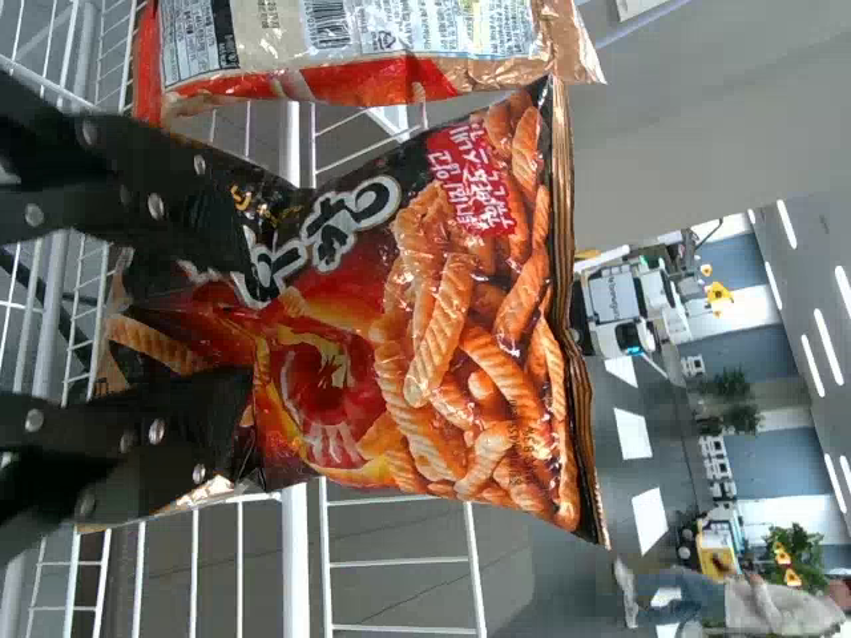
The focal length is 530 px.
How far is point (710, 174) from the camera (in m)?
1.56
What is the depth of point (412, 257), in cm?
17.1
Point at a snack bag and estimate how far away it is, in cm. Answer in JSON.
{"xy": [208, 53], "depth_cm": 22.3}
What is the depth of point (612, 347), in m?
4.01
